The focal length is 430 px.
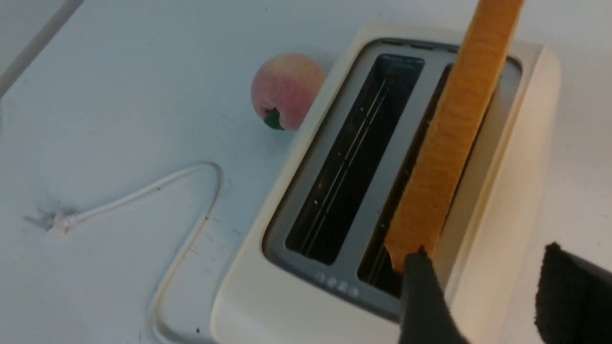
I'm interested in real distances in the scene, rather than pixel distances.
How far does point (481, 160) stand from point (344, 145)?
0.233ft

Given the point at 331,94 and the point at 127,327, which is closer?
the point at 331,94

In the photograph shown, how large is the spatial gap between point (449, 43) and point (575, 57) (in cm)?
24.7

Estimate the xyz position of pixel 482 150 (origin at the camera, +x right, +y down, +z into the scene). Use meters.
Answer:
(0.080, -0.014, 0.207)

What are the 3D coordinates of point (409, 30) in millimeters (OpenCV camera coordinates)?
(56, -88, 258)

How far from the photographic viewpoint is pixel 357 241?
20.8 centimetres

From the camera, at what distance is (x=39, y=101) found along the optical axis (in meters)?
0.668

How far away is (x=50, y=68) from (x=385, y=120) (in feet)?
2.172

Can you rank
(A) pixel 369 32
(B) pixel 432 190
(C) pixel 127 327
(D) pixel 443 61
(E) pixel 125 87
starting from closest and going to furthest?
(B) pixel 432 190, (D) pixel 443 61, (A) pixel 369 32, (C) pixel 127 327, (E) pixel 125 87

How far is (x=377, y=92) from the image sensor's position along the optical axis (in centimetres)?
25.2

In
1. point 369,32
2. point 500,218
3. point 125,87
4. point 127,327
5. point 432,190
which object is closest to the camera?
point 432,190

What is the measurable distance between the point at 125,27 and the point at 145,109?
0.197 metres

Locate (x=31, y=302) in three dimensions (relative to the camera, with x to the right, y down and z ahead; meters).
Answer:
(-0.316, 0.137, 0.485)

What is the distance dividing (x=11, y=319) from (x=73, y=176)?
180 millimetres

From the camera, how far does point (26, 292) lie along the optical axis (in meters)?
0.495

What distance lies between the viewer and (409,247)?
0.142 m

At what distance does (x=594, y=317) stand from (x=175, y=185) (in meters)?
0.461

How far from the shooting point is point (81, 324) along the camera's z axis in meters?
0.448

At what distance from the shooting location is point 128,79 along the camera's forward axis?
2.027ft

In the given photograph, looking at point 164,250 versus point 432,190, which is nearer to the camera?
point 432,190

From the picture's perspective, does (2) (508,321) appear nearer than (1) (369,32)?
No

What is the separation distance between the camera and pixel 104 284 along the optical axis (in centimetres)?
46.3

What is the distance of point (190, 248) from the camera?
1.466 feet
